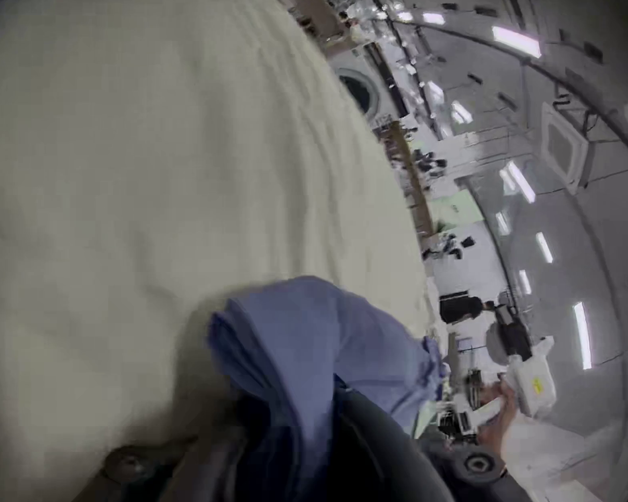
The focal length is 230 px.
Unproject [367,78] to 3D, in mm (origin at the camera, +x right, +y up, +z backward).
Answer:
(340, 1073, -1144)

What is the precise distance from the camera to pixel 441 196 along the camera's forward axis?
5313 millimetres

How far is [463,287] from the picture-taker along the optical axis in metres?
4.743

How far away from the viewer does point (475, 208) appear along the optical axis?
4643 mm

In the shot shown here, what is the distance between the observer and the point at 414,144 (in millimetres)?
6323

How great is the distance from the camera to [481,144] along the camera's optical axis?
5.245 metres

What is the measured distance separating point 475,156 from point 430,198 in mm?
2277

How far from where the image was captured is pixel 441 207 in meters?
5.125

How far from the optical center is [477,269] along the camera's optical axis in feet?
16.368

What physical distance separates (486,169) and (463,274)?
388.4 cm

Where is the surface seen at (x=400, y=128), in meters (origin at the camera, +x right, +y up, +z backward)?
(0.636, 0.903, -1.461)

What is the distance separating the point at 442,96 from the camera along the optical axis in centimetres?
634.7

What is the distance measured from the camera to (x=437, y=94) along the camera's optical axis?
6.328 meters

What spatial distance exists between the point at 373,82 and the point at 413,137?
21.159 feet

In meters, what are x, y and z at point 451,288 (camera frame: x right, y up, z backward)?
(3.243, -0.814, -4.715)
